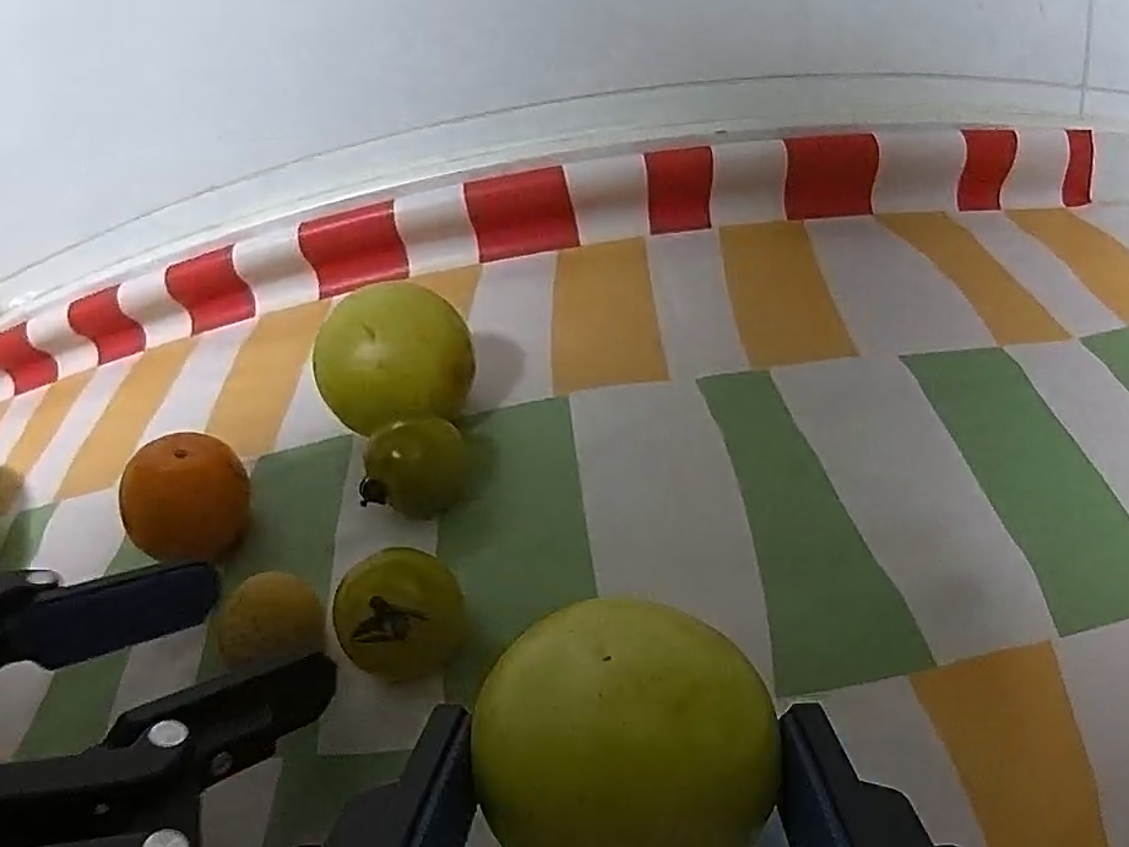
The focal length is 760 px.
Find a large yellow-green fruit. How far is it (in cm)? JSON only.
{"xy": [625, 734], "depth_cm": 9.5}
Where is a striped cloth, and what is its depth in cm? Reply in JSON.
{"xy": [1095, 574], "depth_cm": 16.4}
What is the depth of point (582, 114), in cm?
29.1
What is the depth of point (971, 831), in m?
0.126
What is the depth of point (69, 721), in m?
0.166
